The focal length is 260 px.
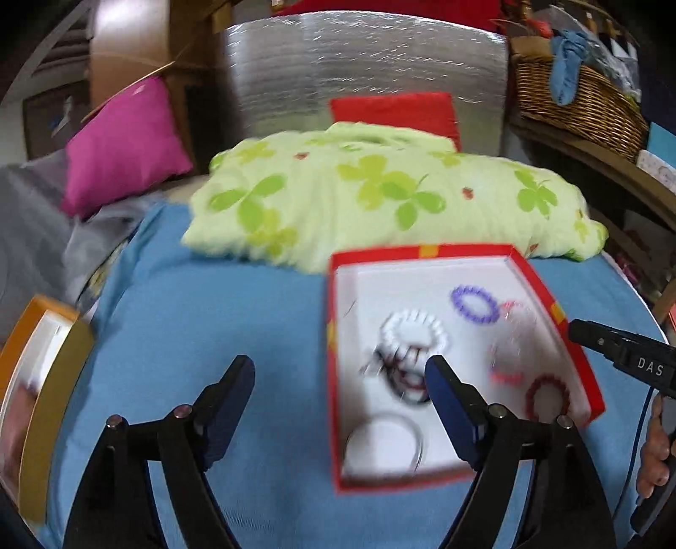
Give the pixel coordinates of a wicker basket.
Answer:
(579, 101)

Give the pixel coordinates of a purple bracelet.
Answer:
[475,303]

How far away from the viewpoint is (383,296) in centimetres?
29.8

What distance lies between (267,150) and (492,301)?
1.322 ft

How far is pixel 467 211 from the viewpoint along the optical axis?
318mm

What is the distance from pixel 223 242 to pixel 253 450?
25.7cm

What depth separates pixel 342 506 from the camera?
143mm

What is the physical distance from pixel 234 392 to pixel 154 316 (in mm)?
312

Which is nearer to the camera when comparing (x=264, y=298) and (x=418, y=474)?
(x=418, y=474)

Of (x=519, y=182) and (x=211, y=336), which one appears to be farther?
(x=519, y=182)

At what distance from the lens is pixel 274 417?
20.3cm

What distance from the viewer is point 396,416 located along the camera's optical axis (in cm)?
19.5

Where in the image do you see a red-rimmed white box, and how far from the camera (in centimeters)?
(427, 250), 32.3 centimeters

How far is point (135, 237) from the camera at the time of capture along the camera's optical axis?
1.269ft

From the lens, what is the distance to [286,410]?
0.208 m

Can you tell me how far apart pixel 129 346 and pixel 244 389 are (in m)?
0.297

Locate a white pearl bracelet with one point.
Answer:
(416, 330)

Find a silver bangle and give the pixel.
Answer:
(382, 444)

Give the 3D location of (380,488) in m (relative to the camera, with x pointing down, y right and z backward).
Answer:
(0.135, 0.029, -0.136)

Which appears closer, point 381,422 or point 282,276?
point 381,422

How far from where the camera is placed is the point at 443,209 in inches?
12.58

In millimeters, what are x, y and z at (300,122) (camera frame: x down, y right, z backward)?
(-582, -131, -760)

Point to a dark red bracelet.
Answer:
[547,395]
